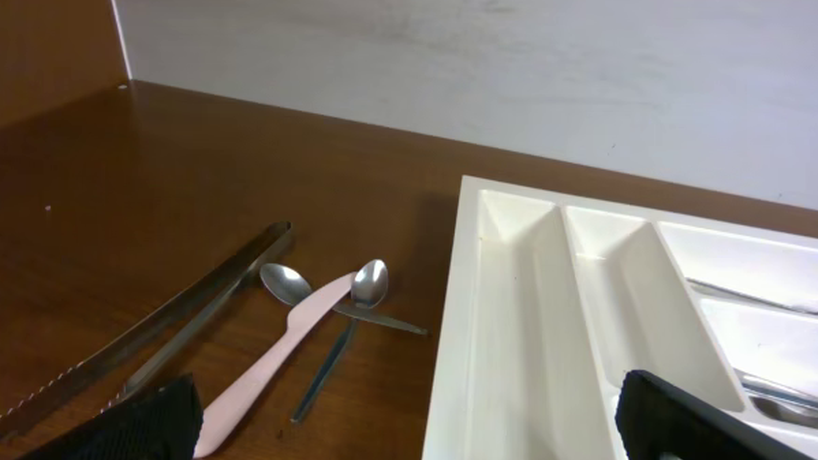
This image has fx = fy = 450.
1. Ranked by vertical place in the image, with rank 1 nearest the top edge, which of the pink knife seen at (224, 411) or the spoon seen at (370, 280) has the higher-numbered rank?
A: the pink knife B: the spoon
A
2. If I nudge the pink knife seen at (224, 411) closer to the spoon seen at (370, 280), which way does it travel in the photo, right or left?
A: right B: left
A
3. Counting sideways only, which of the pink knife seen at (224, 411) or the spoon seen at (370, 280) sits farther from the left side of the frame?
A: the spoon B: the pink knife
A
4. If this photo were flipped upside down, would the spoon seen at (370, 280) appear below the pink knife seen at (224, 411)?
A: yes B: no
A
